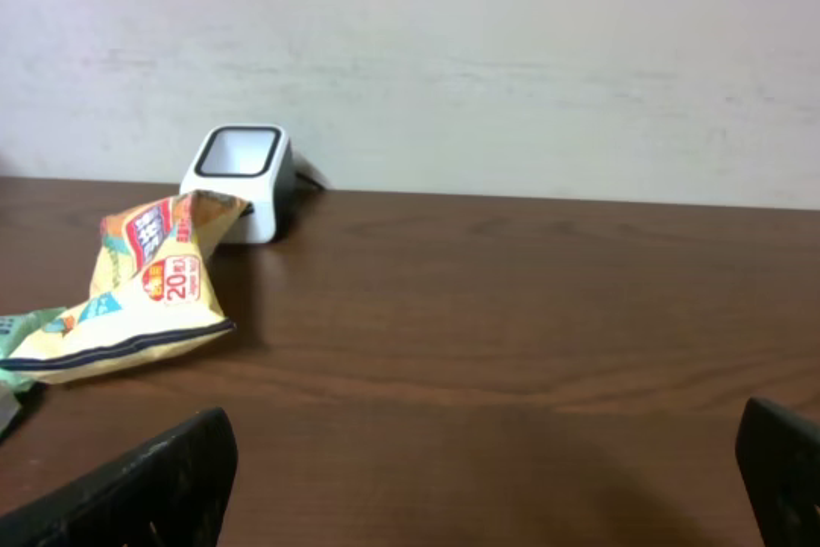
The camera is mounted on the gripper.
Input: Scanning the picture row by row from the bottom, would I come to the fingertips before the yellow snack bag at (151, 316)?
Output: yes
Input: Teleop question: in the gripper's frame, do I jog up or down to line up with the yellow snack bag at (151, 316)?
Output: down
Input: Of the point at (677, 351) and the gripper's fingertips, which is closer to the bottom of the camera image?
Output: the gripper's fingertips
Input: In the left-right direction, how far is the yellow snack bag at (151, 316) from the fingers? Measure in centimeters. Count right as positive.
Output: -20.5
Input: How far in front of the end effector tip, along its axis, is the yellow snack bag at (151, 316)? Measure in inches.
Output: 7.5
